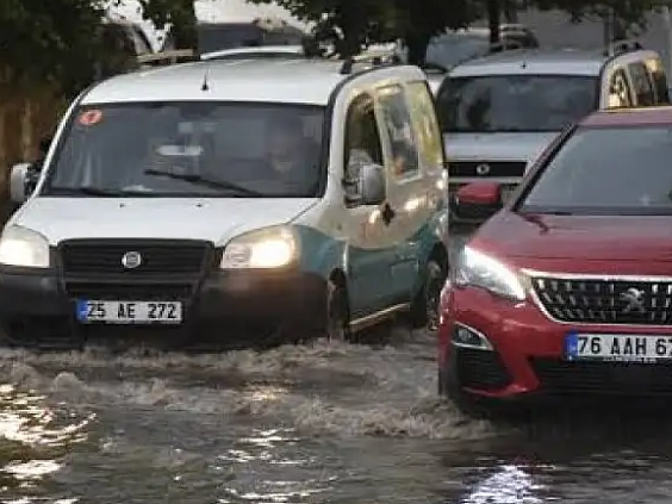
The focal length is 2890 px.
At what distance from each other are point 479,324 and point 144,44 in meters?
21.9

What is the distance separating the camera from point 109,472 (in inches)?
466

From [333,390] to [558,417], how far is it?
6.18 ft

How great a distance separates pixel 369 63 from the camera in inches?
709

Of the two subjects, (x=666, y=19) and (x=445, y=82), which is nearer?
(x=445, y=82)

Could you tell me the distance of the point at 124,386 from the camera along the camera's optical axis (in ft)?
47.8

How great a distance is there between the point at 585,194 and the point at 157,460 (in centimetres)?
254

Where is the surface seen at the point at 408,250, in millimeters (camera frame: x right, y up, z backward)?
(435, 7, -17437)

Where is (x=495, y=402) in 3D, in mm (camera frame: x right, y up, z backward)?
(692, -653, -12586)

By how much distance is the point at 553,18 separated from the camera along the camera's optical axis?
60.4m

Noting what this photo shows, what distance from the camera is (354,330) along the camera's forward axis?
16275mm

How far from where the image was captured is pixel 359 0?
114 ft

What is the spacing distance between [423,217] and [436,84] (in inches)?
699

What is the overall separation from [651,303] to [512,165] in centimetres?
1336

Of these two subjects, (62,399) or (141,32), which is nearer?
(62,399)

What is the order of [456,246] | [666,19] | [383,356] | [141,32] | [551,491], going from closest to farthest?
[551,491] → [383,356] → [456,246] → [141,32] → [666,19]

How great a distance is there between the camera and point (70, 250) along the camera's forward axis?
15.3 meters

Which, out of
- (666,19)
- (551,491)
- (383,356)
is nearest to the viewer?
(551,491)

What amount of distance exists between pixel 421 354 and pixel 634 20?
847 inches

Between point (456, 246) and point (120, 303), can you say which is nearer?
point (120, 303)

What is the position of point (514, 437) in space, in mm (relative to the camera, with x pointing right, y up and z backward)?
(787, -822, -12792)

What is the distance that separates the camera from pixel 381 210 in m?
16.8

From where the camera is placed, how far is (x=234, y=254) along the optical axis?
601 inches
